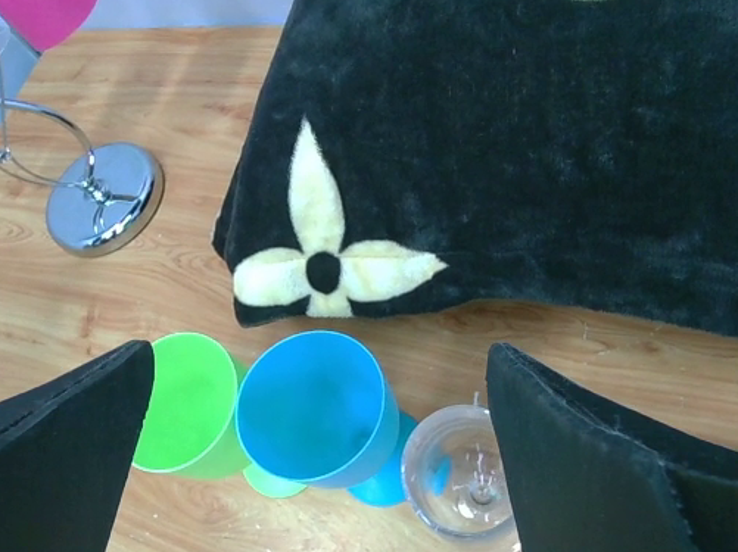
Answer true or false: the green cup @ <187, 437> is to the right of the blue cup @ <321, 423>.
False.
Hit the green cup @ <187, 437> from its left side, as seen in the image: would it move toward the picture's middle?
Yes.
